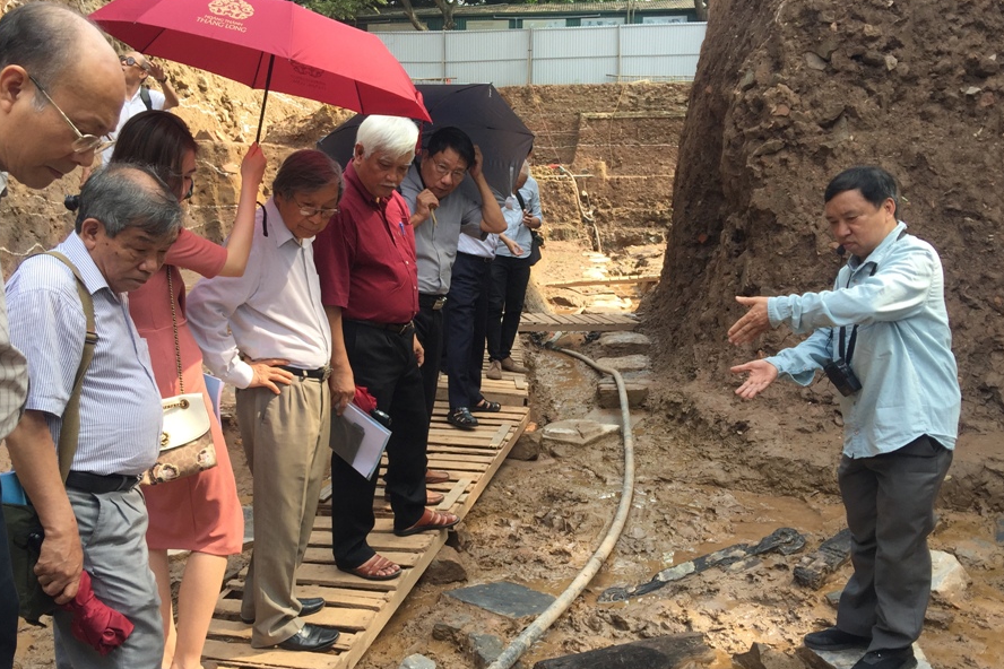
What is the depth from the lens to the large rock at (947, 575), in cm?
410.9
